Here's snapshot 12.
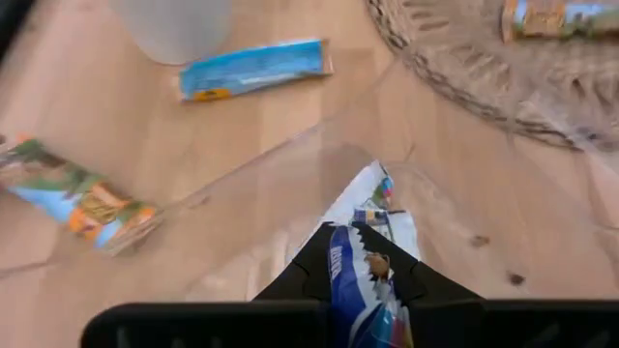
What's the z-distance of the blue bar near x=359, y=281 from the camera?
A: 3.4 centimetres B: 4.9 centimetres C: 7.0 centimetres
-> C
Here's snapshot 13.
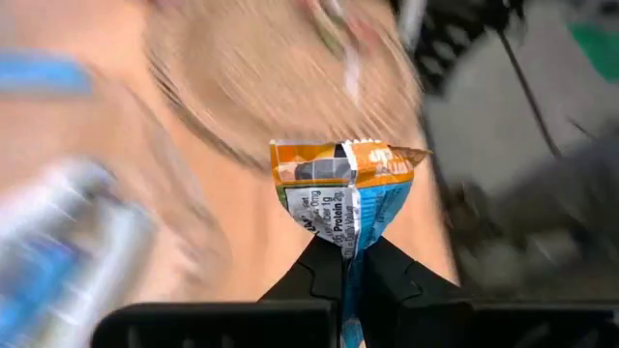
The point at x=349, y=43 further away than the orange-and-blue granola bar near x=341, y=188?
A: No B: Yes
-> B
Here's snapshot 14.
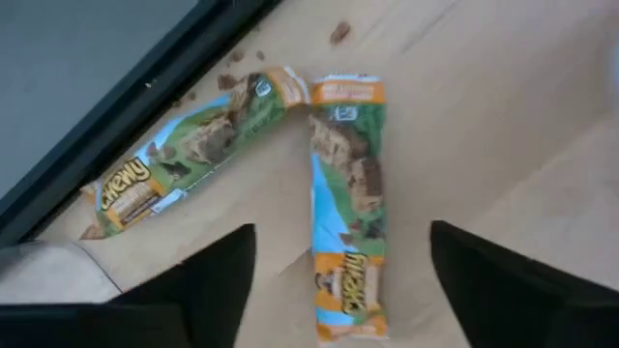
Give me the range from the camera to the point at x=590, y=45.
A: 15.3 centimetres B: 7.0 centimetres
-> A
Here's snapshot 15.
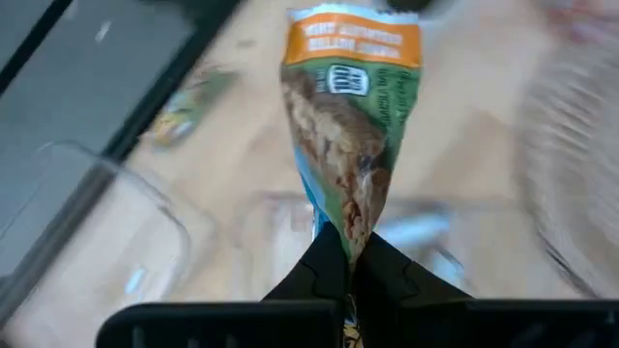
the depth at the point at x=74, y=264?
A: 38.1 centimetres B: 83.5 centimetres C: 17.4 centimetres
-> A
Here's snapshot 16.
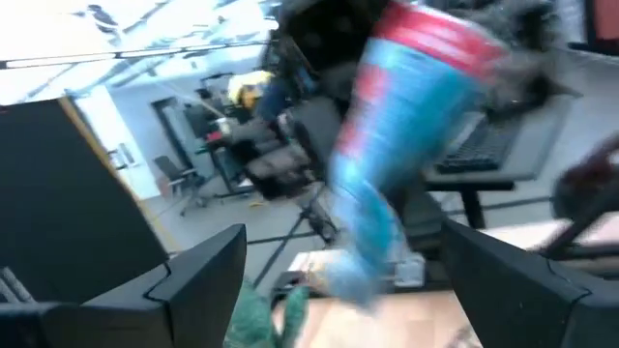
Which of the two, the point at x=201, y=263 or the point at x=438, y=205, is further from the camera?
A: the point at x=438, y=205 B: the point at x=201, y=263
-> A
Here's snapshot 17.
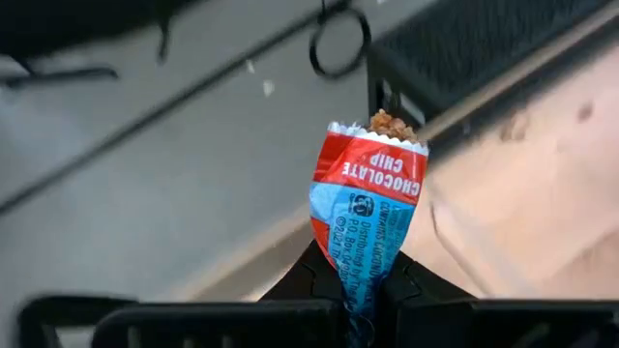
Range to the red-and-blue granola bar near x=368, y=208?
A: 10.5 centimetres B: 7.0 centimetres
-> B
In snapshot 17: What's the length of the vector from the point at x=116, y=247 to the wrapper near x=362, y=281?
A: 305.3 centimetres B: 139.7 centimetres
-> B
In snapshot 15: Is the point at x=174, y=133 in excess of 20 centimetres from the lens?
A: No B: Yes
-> B
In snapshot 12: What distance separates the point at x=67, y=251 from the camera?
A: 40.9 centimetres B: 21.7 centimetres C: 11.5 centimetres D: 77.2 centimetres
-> B
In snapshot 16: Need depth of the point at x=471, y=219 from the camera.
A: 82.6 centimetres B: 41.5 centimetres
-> A
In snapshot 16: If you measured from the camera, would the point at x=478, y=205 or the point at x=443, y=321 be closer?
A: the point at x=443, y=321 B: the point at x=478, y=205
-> A
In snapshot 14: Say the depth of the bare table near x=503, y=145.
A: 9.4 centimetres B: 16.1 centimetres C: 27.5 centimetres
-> B
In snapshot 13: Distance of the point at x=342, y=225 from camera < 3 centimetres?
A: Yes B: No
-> B
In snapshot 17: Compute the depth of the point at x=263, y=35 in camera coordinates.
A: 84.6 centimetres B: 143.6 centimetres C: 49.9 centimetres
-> B
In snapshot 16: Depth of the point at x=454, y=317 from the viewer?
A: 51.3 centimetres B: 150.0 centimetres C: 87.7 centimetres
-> A
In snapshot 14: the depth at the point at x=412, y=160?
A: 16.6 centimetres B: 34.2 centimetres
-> A
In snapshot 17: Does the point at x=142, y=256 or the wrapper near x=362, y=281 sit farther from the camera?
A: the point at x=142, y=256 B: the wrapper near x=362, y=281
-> A
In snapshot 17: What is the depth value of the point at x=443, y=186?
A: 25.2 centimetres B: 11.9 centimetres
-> A
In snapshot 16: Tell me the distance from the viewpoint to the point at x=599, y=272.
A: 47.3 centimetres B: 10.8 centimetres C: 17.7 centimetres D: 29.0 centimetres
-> A
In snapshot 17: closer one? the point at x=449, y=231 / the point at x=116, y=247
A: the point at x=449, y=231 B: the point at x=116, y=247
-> A
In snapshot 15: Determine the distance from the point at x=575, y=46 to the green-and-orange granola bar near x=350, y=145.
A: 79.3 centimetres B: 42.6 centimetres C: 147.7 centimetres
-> B
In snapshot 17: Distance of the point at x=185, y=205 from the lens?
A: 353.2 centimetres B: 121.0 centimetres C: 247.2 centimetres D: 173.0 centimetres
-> B
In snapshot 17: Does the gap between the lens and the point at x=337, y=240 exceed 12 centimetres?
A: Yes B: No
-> B
